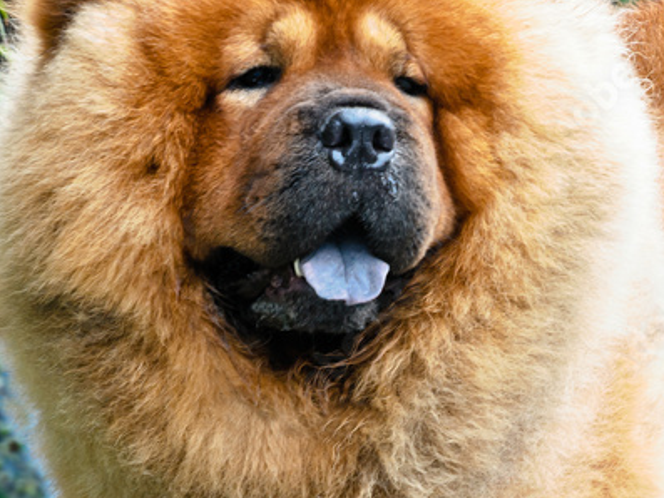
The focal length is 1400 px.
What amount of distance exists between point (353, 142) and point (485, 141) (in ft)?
0.69

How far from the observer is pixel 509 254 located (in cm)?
177

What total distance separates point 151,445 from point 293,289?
270 mm

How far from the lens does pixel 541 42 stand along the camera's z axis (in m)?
1.82

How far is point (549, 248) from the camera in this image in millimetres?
1782

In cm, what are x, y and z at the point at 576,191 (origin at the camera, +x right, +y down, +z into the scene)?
(31, -8, 179)

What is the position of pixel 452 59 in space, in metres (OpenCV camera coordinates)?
(0.15, -0.24, 1.76)

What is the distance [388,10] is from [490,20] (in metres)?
0.14

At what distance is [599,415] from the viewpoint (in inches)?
73.9

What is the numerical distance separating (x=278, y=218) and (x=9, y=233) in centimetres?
38

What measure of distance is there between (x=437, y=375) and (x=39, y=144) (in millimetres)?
572

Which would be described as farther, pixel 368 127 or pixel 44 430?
pixel 44 430

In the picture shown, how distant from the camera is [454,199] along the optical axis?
176 centimetres

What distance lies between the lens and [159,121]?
1.74m

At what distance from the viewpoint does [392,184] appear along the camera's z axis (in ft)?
5.40

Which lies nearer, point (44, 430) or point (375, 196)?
point (375, 196)

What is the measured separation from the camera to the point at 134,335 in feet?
5.84

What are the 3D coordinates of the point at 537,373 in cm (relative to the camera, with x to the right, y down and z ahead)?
(27, 16, 181)

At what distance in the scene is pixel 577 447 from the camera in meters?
1.85

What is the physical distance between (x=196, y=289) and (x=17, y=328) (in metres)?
0.26
